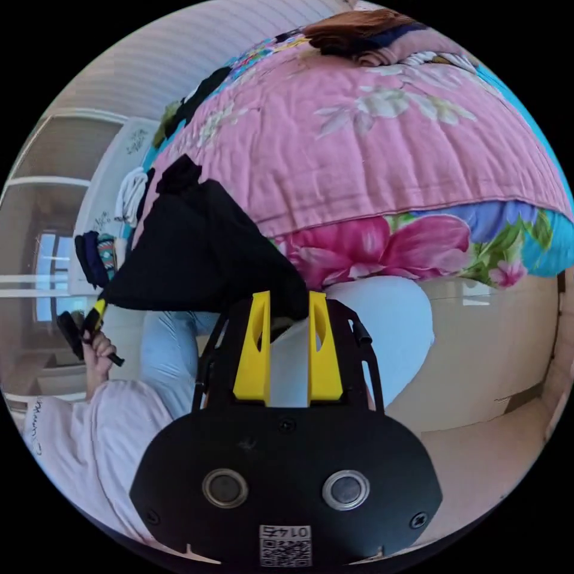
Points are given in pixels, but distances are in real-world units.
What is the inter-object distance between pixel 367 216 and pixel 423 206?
64 millimetres

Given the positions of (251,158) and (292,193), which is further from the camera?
(251,158)

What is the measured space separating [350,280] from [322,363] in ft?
0.608

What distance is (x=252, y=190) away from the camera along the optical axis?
229 millimetres

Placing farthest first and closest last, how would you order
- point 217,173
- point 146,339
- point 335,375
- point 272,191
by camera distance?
point 146,339
point 217,173
point 272,191
point 335,375

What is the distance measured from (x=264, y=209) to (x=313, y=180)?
78 millimetres

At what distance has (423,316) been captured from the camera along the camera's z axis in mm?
171

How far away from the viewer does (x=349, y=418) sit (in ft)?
0.140

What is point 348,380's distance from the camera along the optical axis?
61mm

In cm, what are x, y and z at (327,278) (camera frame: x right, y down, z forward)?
(6.0, -1.3, 24.4)

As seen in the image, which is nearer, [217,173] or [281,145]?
[281,145]

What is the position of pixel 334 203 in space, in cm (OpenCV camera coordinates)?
(5.3, -9.5, 17.5)

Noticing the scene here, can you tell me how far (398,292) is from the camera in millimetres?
178

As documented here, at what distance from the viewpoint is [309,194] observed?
0.184m

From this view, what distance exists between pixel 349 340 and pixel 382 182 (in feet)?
0.558

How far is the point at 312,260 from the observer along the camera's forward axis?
0.223 metres

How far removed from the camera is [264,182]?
0.214 metres

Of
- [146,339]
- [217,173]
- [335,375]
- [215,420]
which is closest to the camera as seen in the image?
[215,420]

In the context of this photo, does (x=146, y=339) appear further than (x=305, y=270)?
Yes

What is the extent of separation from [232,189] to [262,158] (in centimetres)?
7.3

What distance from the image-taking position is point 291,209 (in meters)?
0.202

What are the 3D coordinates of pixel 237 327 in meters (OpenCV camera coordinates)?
(-0.027, 0.021, 0.087)

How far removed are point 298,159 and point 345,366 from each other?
231 millimetres
